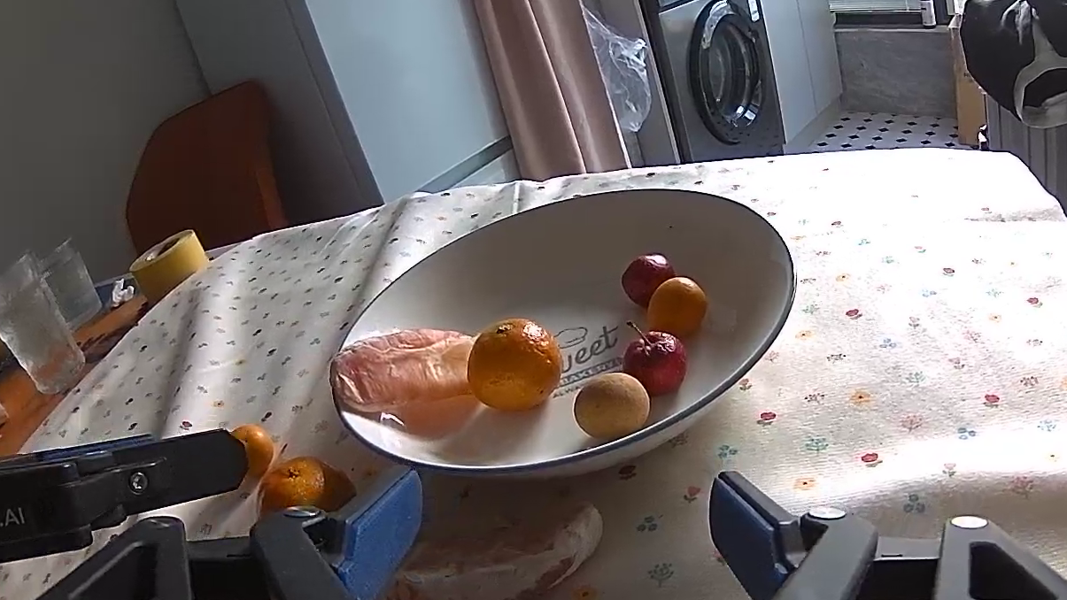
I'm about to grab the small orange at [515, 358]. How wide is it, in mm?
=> About 39 mm across.
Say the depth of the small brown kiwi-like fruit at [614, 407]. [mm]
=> It's roughly 234 mm from the lens.
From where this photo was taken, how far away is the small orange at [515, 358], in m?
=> Somewhere near 0.26 m.
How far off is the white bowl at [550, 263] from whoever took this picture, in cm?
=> Looks like 35 cm.
